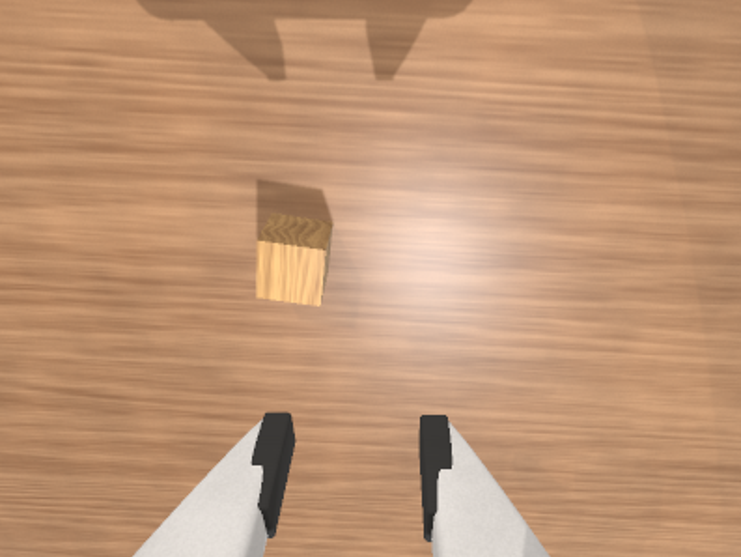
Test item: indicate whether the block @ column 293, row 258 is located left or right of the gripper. left
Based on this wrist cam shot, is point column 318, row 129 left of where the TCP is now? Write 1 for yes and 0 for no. 1
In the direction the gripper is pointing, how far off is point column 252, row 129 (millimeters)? 145 mm
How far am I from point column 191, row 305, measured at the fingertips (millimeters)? 195 mm
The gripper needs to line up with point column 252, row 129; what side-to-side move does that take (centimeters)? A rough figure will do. left 6 cm
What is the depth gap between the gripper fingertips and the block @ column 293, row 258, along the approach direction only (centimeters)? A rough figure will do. 11 cm
